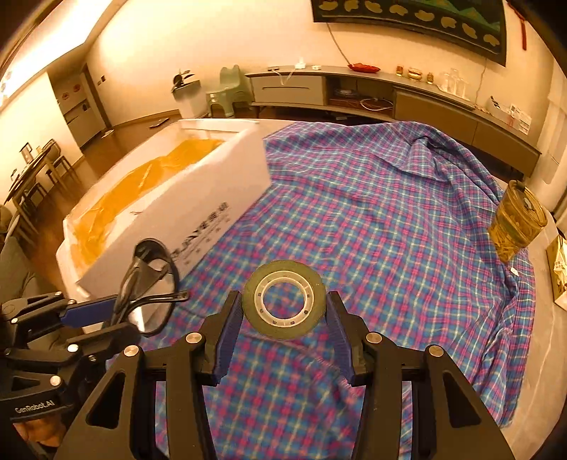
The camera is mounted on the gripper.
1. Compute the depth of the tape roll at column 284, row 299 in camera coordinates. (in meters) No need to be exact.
0.24m
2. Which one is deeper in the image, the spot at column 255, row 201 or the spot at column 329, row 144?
the spot at column 329, row 144
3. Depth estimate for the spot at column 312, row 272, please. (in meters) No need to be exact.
0.13m
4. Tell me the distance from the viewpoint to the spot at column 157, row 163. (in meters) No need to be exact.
0.37m
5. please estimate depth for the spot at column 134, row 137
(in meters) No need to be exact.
2.28m
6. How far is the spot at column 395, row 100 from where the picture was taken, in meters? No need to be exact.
1.02m
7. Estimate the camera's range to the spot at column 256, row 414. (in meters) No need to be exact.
0.17m
